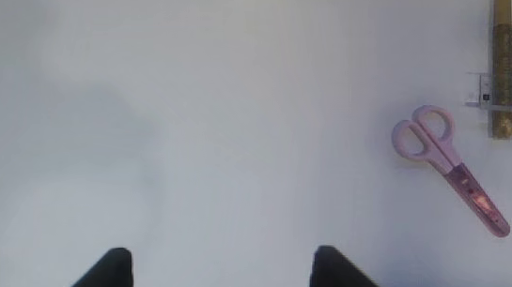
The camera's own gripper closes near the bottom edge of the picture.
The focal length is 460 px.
The off-center distance of the pink scissors @ 437,151 from the gripper centerline is 18.3 cm to the right.
